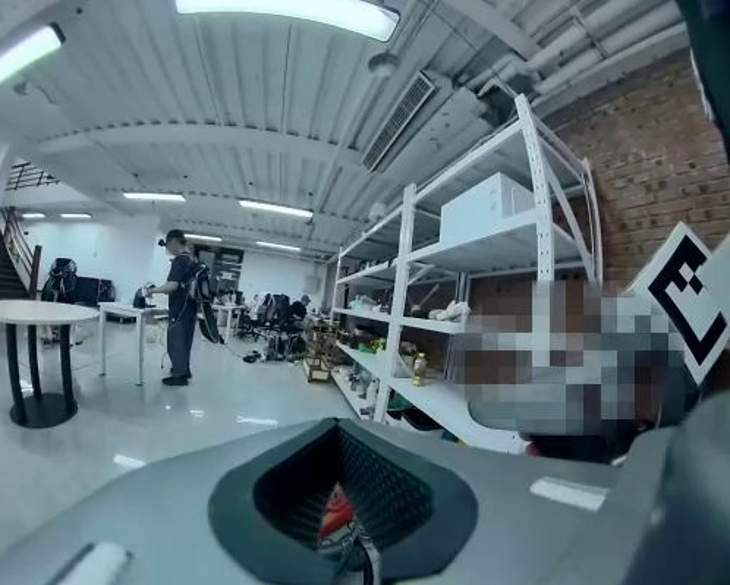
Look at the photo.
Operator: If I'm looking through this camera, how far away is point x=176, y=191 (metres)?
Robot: 3.12
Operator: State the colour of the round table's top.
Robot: White
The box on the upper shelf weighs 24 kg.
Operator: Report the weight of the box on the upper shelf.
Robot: 24 kg
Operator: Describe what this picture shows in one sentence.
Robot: A wide-angle view of a large indoor workspace with metal shelving along a brick wall, tables, and a person standing at a white table wearing a backpack-like device.
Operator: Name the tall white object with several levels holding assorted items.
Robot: A shelving unit
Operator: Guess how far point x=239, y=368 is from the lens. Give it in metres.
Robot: 2.59
